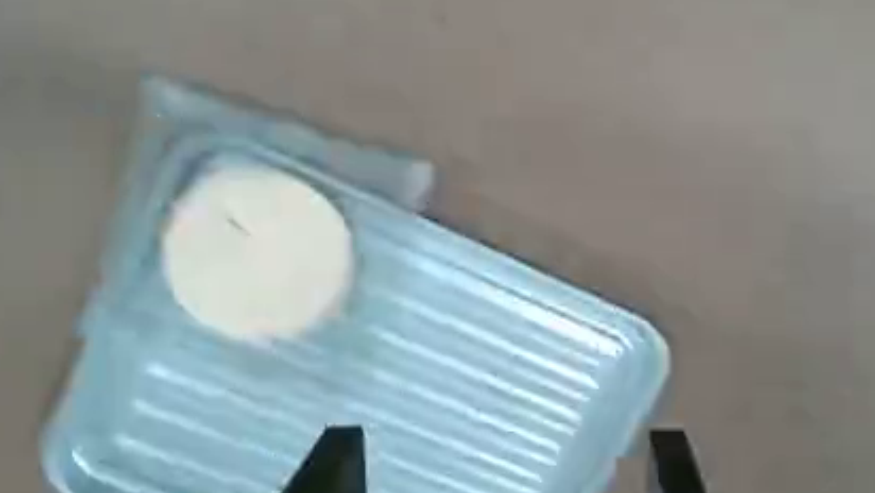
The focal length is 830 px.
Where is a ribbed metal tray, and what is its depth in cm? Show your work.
Pixel: (498, 385)
Opposite edges: (97, 299), (604, 483)
Apparent size = √((604 - 97)² + (483 - 299)²) = 539 px
Real size ≈ 26.6 cm
Distance = focal length × real size / apparent size = 830 × 26.6 / 539 = 41.0 cm
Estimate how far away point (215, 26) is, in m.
0.364
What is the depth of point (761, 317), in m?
0.439
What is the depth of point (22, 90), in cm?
35.9
